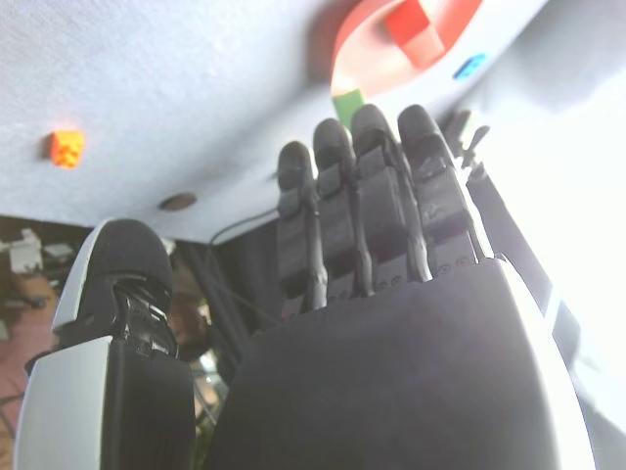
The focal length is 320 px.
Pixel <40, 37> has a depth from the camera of 0.166 meters.
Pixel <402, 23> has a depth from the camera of 0.297 meters.
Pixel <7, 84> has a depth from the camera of 0.180 meters.
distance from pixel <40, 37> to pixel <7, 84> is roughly 0.040 meters
